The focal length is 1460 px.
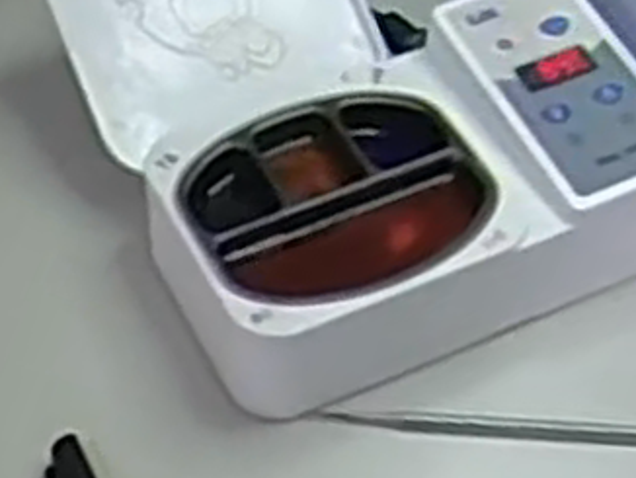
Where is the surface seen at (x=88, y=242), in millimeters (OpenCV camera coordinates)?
(-95, 2, 603)

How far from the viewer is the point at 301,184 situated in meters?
0.570

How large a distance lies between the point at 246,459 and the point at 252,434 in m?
0.011

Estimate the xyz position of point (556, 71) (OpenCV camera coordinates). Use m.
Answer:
(0.092, -0.065, 0.578)

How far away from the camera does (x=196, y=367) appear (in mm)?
555

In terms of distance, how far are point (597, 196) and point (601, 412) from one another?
3.14 inches

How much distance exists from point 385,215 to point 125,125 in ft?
0.390

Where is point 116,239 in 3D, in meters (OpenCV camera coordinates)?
(-0.083, 0.000, 0.597)

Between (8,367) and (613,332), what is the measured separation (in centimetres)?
23.7

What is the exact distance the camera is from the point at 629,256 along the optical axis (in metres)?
0.584

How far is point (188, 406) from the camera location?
1.791 feet

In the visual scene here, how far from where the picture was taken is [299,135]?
1.903 feet

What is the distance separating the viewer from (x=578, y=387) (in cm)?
55.6

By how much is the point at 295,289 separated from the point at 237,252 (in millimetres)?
27

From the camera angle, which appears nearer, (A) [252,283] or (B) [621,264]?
(A) [252,283]

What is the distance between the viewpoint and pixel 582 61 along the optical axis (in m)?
0.582

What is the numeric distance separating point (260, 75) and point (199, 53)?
1.07 inches

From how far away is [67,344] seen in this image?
569mm

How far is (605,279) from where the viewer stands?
0.582 meters
